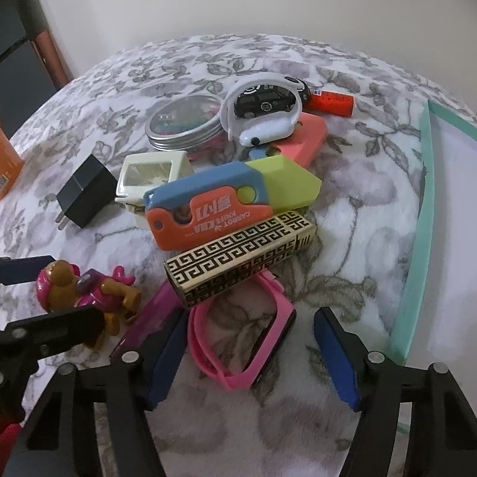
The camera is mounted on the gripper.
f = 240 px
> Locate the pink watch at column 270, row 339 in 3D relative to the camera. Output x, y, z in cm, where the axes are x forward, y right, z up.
(10.1, 0.9, -4.1)
